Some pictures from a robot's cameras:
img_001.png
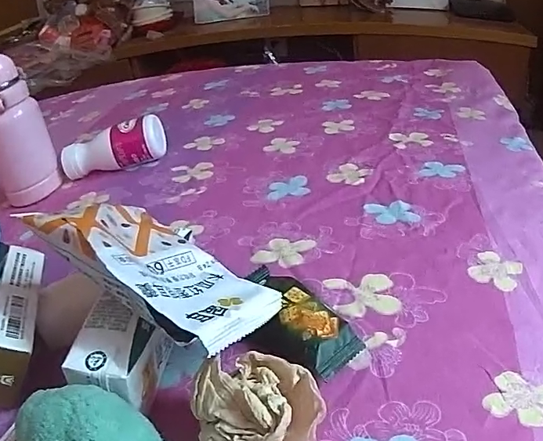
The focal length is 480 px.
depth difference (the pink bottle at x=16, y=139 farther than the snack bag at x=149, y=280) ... 233 millimetres.
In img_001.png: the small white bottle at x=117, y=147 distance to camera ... 475 millimetres.
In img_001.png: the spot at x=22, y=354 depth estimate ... 231 millimetres.
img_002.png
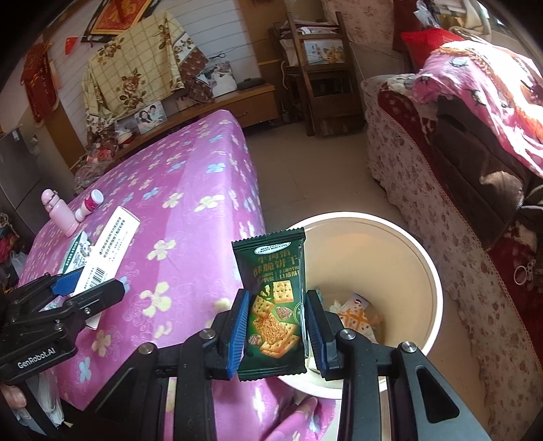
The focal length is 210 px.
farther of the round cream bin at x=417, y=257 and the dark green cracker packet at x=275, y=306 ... The round cream bin.
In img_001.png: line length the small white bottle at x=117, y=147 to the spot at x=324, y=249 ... 258 millimetres.
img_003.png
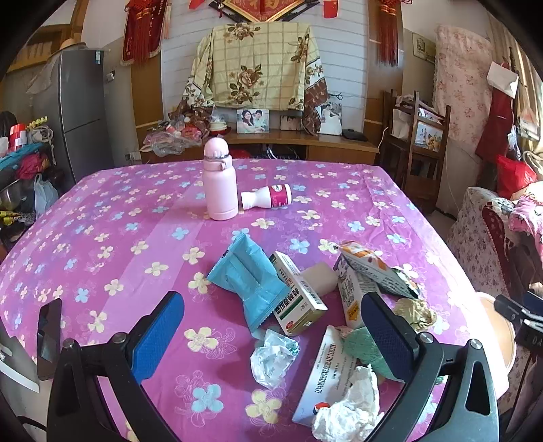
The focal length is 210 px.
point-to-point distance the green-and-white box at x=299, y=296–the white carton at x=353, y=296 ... 69 millimetres.
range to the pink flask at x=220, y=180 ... 377 millimetres.
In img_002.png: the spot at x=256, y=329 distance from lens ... 101 millimetres.
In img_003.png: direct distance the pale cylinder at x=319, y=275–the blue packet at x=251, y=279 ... 93 millimetres.
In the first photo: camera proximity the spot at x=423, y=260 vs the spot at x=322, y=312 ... The spot at x=322, y=312.
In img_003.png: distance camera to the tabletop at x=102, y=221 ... 433 millimetres.
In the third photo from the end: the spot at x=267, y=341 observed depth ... 255 millimetres.
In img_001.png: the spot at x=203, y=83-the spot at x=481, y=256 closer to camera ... The spot at x=481, y=256.
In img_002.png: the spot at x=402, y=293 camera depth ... 297 millimetres.
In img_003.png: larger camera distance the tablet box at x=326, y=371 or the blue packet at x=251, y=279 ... The blue packet.
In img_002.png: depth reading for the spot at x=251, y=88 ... 1188 millimetres.
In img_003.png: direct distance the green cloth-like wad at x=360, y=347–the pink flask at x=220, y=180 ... 349 millimetres.
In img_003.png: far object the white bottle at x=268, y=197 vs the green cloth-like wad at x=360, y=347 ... The white bottle.
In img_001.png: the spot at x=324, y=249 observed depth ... 334 millimetres.
